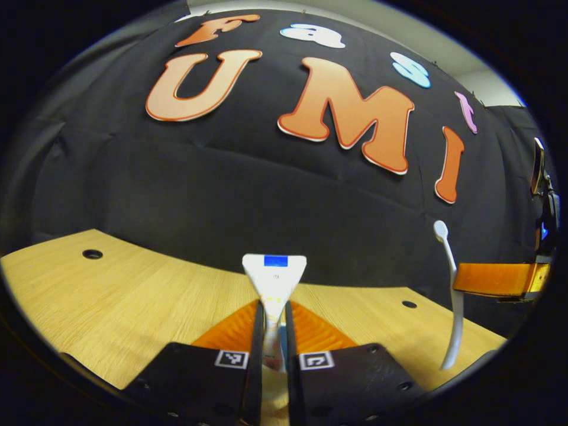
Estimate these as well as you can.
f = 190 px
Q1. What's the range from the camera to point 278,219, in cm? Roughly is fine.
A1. About 51 cm

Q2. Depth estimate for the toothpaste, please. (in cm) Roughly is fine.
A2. About 14 cm

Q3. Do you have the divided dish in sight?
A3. No

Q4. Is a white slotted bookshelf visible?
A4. No

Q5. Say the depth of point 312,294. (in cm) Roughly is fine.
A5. About 49 cm

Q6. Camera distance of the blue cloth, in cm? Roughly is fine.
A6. Not in frame

